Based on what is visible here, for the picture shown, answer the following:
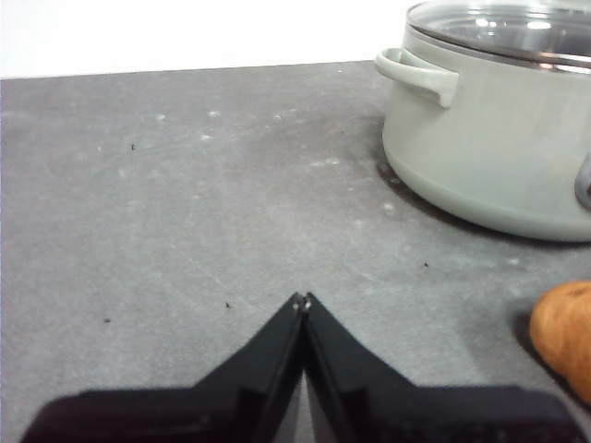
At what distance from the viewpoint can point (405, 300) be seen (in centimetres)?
28.0

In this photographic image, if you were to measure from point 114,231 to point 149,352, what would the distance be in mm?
126

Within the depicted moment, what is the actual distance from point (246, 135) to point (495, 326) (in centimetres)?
33.0

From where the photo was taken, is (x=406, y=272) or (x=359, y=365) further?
(x=406, y=272)

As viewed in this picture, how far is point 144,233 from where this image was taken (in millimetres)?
328

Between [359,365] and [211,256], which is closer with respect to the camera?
[359,365]

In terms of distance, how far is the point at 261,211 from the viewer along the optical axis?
1.172ft

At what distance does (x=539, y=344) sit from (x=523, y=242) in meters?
0.118

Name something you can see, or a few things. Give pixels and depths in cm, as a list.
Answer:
- potato [564,334]: 22.1 cm
- pot [494,119]: 27.8 cm

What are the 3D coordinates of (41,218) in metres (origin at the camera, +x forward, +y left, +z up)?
(0.340, 0.211, 0.003)

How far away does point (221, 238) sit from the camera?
0.326 m

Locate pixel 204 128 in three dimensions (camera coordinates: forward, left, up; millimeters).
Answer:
(493, 115, 110)

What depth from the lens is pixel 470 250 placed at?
32.3cm

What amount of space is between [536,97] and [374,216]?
0.482 ft

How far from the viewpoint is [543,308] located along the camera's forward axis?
0.235m

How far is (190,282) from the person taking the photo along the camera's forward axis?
0.286 m

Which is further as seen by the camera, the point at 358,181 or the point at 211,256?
the point at 358,181

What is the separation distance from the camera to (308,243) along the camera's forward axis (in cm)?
32.5
